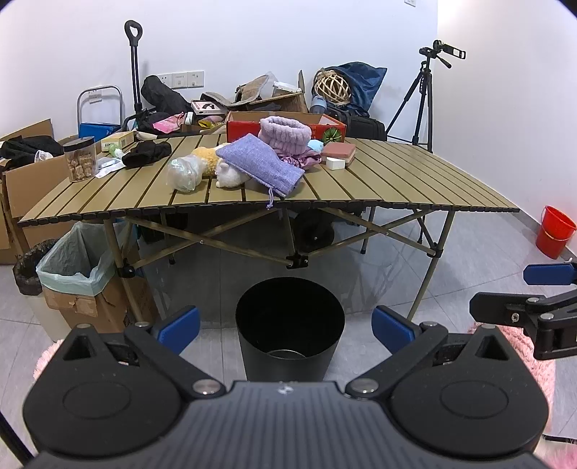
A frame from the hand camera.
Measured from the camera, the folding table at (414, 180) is 57.9 centimetres away.
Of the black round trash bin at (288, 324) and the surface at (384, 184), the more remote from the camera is the black round trash bin at (288, 324).
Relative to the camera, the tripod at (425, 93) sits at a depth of 114.0 centimetres.
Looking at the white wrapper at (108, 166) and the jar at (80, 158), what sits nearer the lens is the jar.
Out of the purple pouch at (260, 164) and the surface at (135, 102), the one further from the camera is the surface at (135, 102).
